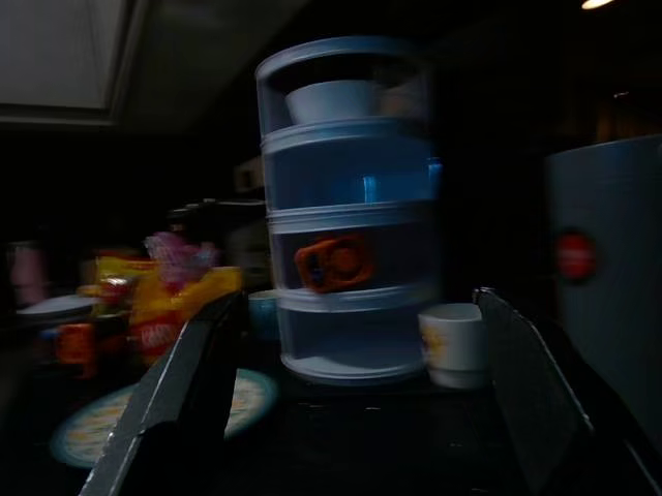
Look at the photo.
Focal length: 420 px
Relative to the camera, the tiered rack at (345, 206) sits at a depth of 49.0 centimeters.
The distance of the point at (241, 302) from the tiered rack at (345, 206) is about 39.7 centimeters.
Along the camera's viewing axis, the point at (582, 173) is 30.3 centimeters out.
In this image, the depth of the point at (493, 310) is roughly 9.8 centimeters.
